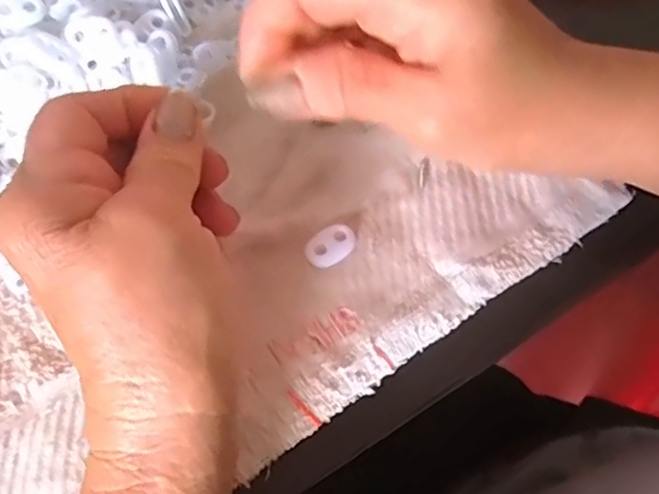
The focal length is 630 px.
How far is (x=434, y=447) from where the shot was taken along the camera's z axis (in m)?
0.440

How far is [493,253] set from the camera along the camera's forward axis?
268 millimetres

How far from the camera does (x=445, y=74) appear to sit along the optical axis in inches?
7.39

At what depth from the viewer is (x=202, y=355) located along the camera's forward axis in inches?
7.19

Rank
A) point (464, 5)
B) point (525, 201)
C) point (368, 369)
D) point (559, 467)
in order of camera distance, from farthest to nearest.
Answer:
point (559, 467)
point (525, 201)
point (368, 369)
point (464, 5)

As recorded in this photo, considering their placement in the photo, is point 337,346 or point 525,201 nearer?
point 337,346

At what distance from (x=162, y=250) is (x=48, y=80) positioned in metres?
0.144

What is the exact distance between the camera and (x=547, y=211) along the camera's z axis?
27.8cm

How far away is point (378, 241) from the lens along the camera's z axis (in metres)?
0.274

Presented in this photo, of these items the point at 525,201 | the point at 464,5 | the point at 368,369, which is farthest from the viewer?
the point at 525,201

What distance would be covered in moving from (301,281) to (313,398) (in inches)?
1.89

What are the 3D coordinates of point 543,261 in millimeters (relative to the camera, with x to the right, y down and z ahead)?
(92, 6, 271)

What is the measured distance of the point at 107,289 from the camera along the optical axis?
0.177m

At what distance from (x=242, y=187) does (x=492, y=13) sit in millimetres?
143

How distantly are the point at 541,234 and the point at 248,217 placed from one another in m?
0.126

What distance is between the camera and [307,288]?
263 mm

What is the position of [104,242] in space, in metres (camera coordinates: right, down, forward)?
(-0.063, -0.001, 0.177)

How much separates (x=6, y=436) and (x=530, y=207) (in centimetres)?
23.5

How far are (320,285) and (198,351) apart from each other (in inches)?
3.55

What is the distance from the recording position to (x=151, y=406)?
18.1 cm

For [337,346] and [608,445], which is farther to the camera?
[608,445]

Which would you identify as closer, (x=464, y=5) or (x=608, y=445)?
(x=464, y=5)

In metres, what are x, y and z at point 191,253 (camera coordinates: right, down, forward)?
(-0.040, 0.002, 0.186)
